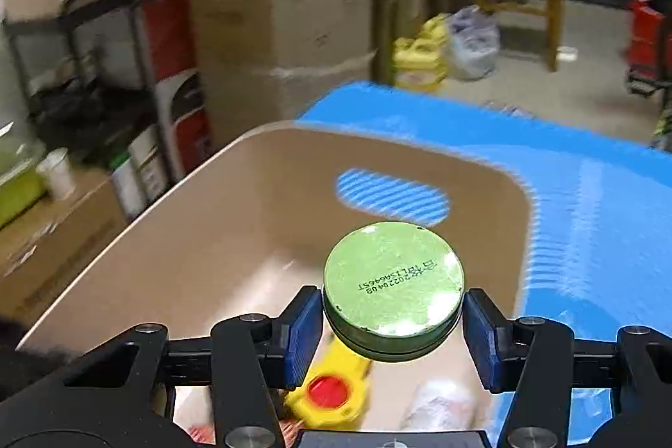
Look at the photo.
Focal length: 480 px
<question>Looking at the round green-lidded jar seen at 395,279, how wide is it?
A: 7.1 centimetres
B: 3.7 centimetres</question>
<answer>B</answer>
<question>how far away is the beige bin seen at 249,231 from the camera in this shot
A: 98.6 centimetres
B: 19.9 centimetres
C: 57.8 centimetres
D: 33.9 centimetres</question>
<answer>D</answer>
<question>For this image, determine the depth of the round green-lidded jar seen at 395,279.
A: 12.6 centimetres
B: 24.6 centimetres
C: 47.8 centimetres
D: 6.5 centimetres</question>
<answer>A</answer>
